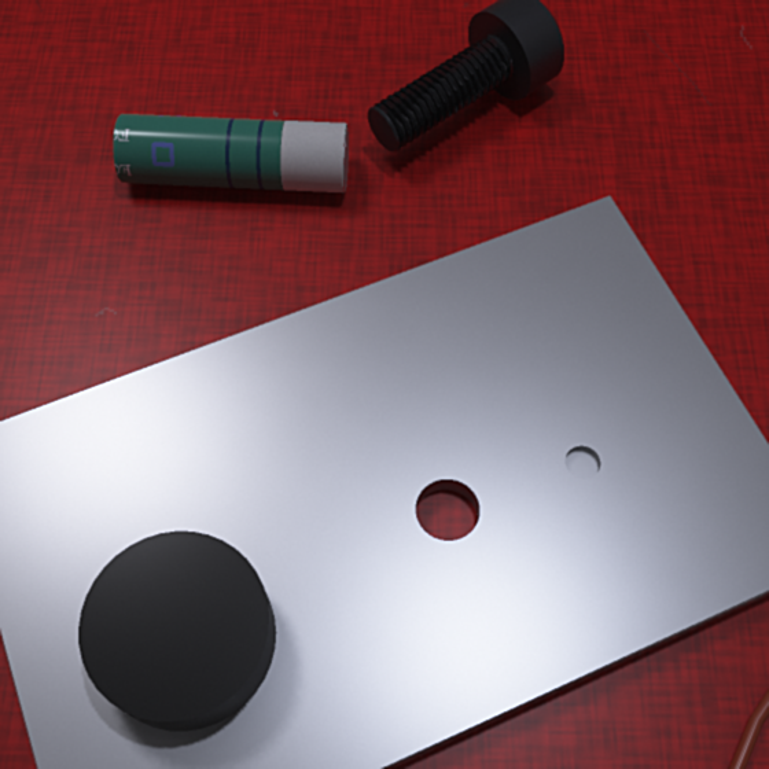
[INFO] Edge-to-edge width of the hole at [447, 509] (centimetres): 1.7
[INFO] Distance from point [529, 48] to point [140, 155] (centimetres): 12.3
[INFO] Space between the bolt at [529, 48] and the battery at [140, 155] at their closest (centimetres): 0.7
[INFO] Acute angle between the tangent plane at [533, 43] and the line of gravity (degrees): 49
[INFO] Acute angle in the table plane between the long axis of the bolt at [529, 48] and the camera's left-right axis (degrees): 38
